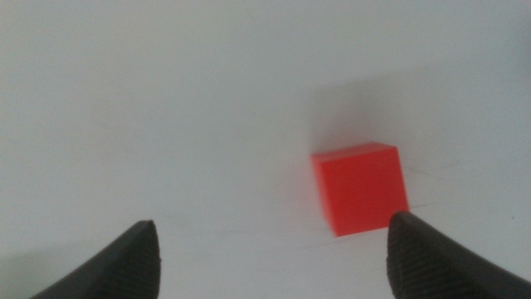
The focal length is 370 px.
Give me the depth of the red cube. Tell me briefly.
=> About 9.0 in.
